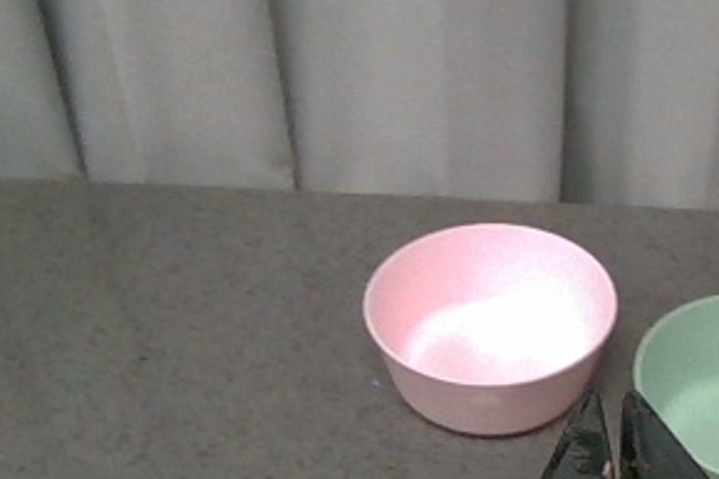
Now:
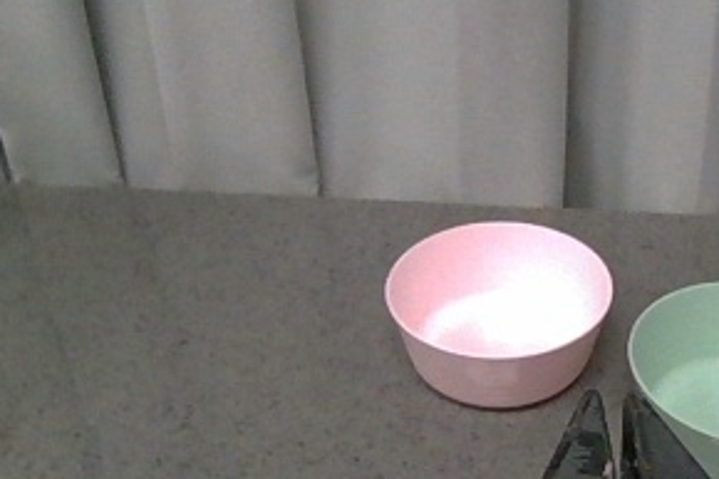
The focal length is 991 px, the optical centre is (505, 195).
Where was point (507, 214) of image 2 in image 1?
[498, 212]
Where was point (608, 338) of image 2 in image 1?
[611, 355]
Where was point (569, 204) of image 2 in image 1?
[566, 198]
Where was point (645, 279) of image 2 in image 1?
[650, 283]
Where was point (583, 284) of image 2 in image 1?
[584, 297]
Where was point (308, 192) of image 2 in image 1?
[283, 185]
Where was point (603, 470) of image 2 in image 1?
on the gripper
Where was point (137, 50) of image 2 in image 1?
[93, 32]
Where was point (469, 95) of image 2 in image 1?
[457, 82]
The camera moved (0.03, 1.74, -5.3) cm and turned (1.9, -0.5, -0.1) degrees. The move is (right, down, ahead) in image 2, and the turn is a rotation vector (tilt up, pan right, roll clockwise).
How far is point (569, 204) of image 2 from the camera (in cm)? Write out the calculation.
Match in image 1: (566, 198)
Lens distortion: small
With the camera's turn undone = (566, 198) rotated by (-1.9, 0.5, 0.1) degrees = (575, 231)
Disparity in y = 231 - 204 = 27 px
Pixels from centre = 231 - 195 = 36 px
Depth = (focal length * move down - pixels from centre * move ahead) / disparity = (991 * 1.74 - 36 * (-5.3)) / 27 = (1724.34 - (-190.8)) / 27 = 1915.14 / 27 = 70.9 cm
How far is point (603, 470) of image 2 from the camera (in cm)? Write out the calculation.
Match in image 1: it moves with the camera, so can't triangulate
Depth ≈ 8.6 cm
